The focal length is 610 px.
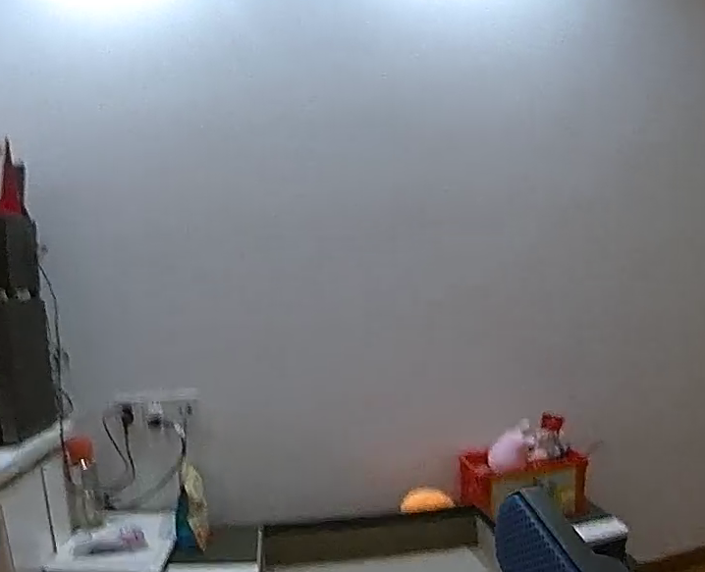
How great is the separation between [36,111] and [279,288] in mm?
918

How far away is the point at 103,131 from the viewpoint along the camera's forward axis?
5.290 ft

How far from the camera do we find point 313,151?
1.67m

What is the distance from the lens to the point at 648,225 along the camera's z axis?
1787 mm

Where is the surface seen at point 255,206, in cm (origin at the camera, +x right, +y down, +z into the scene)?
(-26.4, -22.1, 165.0)

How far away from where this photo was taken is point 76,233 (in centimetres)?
159.4

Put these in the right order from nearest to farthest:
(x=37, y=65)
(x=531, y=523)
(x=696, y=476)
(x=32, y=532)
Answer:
(x=531, y=523) → (x=32, y=532) → (x=37, y=65) → (x=696, y=476)

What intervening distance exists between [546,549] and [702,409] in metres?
2.10

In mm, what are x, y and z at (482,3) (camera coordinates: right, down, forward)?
(444, -891, 1755)

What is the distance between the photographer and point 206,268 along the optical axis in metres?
1.63

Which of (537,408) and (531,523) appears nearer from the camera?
(531,523)

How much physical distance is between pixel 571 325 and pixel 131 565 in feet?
4.54

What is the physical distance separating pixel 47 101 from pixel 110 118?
0.724 ft

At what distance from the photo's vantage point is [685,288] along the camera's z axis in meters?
1.79

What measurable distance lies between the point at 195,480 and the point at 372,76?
124.5 cm

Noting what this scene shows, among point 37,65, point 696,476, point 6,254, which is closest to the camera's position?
point 6,254

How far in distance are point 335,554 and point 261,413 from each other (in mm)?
966

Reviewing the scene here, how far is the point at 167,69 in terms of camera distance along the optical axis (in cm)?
164.0

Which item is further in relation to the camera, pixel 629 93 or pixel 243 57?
pixel 629 93

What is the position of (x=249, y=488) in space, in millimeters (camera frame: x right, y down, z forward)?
(-278, 570, 1621)

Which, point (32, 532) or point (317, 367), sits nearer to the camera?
point (32, 532)

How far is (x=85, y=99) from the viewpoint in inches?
63.43

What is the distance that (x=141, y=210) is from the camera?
63.61 inches
